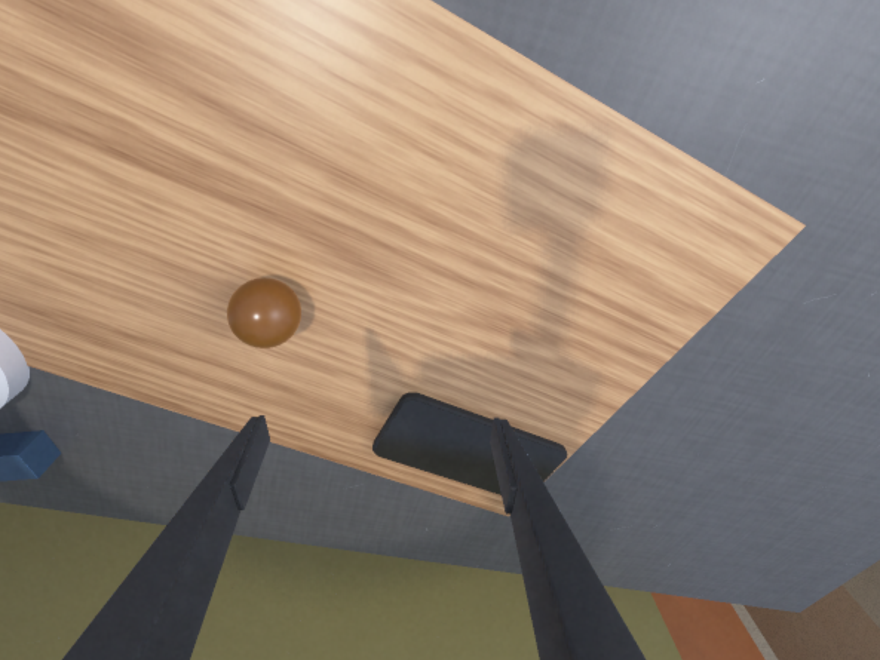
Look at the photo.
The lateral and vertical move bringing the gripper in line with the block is 29.5 cm left and 14.8 cm down.
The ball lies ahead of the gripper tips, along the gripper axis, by 8.9 cm.
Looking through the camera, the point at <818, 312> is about 26.7 cm away.
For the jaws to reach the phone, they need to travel 4.8 cm right, 14.7 cm down and 12.0 cm forward.
